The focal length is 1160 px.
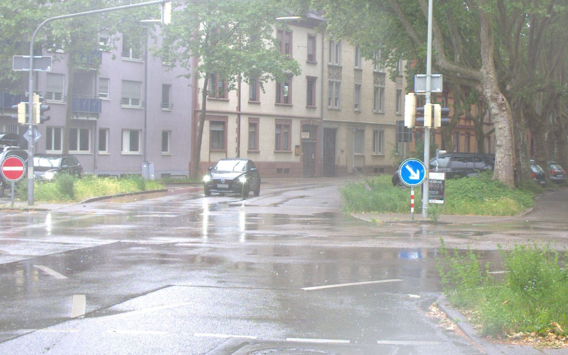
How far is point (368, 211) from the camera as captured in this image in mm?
32327

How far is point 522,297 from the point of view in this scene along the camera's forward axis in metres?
10.8

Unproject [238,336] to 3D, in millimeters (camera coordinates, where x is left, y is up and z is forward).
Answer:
(374, -1291, 9487)

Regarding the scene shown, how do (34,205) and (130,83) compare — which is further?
(130,83)

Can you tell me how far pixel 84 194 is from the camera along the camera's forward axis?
116 ft

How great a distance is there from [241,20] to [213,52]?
2.71 metres

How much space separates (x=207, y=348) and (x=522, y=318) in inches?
109

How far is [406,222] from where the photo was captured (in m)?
27.4

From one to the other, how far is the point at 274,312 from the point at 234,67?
53.1 m

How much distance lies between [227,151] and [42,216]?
4539 centimetres

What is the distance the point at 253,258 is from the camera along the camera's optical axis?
51.6 feet

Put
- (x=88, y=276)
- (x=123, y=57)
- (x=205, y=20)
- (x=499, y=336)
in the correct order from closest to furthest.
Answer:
(x=499, y=336)
(x=88, y=276)
(x=123, y=57)
(x=205, y=20)

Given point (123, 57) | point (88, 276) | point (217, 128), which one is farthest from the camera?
point (217, 128)

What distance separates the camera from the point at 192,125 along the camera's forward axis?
72.1m

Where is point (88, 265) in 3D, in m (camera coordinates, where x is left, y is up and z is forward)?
(5.09, -2.27, 30.14)

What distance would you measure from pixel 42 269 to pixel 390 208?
9668mm

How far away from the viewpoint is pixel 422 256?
27.7 m

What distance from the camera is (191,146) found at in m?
72.1

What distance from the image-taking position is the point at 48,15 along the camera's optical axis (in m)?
51.2

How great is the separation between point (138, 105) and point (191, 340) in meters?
59.2

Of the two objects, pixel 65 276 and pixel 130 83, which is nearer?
pixel 65 276

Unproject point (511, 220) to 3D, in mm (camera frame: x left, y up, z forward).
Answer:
(-5873, -1093, 29941)

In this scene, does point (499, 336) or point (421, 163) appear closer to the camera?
point (499, 336)
